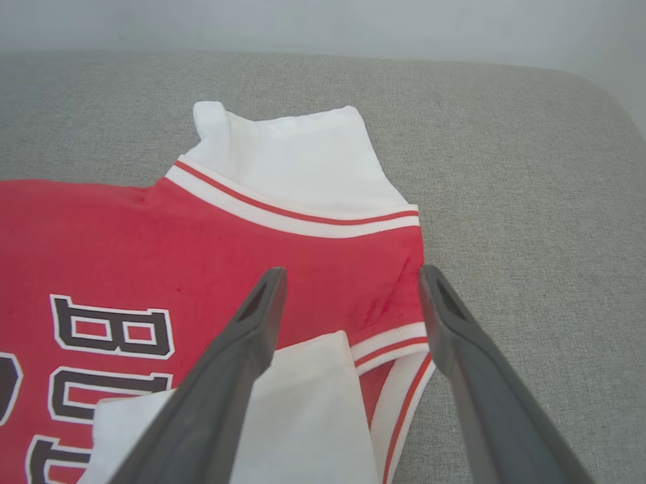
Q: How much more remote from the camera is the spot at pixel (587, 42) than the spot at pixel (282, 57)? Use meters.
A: 0.091 m behind.
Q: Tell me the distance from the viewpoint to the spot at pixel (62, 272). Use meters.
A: It's roughly 0.194 m from the lens.
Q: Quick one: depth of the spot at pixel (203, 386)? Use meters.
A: Close to 0.066 m.
